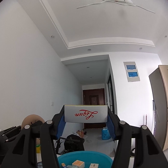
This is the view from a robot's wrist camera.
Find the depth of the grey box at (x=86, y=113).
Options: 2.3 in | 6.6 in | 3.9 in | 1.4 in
3.9 in
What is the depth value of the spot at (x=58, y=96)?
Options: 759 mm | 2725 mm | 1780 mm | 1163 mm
1780 mm
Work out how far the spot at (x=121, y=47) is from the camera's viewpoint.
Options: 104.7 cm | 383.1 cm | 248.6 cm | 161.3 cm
161.3 cm
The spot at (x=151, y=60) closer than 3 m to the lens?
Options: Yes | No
Yes
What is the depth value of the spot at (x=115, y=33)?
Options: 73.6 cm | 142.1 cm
142.1 cm
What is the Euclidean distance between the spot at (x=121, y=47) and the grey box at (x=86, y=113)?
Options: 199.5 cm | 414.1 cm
199.5 cm
